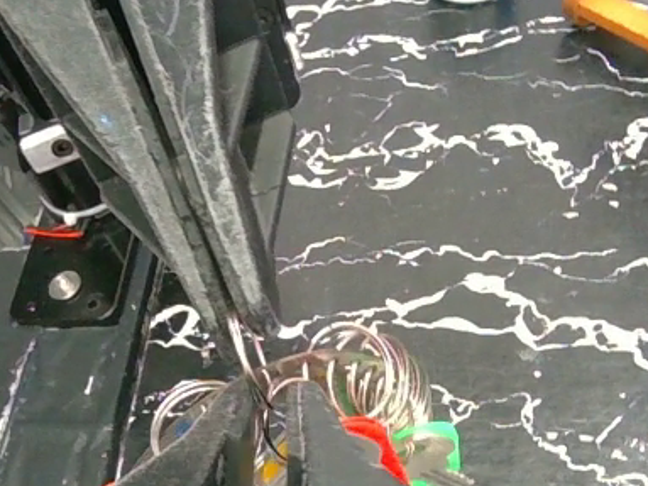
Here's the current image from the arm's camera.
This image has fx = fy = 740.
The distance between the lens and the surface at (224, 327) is 14.1 centimeters.
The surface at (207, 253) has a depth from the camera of 14.2 centimeters.
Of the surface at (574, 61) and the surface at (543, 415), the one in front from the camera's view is the surface at (543, 415).
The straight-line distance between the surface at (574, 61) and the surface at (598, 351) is 20.3 centimeters.
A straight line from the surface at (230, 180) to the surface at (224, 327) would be 2.8 centimeters long.
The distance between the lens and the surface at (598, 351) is 35.4 centimeters.
